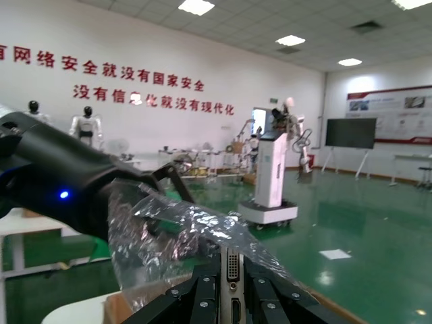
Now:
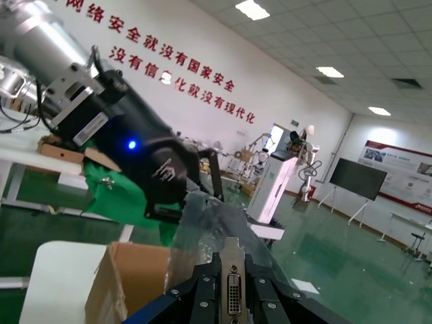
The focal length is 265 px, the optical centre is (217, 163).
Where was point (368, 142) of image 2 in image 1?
[349, 95]
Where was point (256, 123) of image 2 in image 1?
[237, 112]
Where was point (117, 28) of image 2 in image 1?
[72, 67]
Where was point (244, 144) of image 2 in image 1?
[232, 137]
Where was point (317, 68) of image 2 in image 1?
[277, 41]
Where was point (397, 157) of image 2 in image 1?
[381, 100]
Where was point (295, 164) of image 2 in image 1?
[286, 140]
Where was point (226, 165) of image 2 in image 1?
[221, 163]
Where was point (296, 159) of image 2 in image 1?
[286, 135]
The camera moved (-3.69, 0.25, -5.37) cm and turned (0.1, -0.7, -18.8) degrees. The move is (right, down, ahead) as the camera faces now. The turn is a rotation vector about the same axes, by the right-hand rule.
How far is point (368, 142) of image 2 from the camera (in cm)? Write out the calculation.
In image 1: (349, 95)
Lens distortion: small
Without the rotation = (349, 95) rotated by (-0.1, 0.7, 18.8) degrees = (368, 142)
Shift in x = 368 - 368 = 0 px, too small to triangulate
Depth by eye ≈ 797.6 cm
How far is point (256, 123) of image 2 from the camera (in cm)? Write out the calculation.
In image 1: (237, 112)
Lens distortion: small
Without the rotation = (237, 112) rotated by (-0.1, 0.7, 18.8) degrees = (256, 122)
Shift in y = 122 - 123 = -1 px, too small to triangulate
Depth by eye ≈ 726.0 cm
